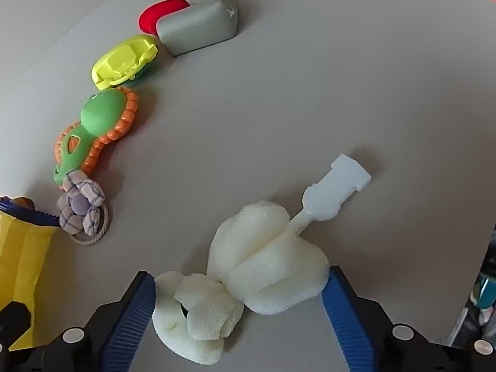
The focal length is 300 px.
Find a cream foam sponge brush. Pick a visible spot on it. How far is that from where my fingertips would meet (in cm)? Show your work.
Where the fingertips would meet: at (242, 280), depth ≈ 12.9 cm
Cream foam sponge brush: at (263, 267), depth ≈ 10.7 cm
Forward = object depth - fingertip depth = 10.7 - 12.9 = -2.2 cm
Right of the fingertips ≈ 0.8 cm
Down from the fingertips ≈ -1.1 cm
Total distance = sqrt(forward^2 + right^2 + down^2) = sqrt((-2.2)^2 + 0.8^2 + (-1.1)^2) = 2.6 cm
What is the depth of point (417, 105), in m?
0.14
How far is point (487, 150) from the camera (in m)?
0.12
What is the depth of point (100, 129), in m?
0.17
